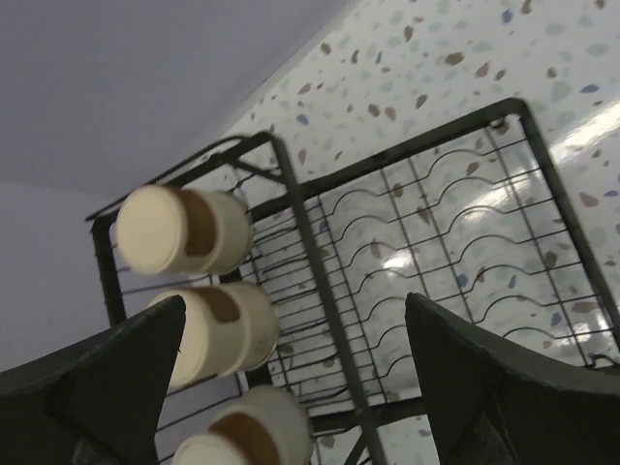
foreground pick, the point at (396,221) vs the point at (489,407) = the point at (489,407)
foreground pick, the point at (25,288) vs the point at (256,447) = the point at (256,447)
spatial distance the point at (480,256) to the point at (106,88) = 0.481 metres
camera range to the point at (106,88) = 0.442 metres
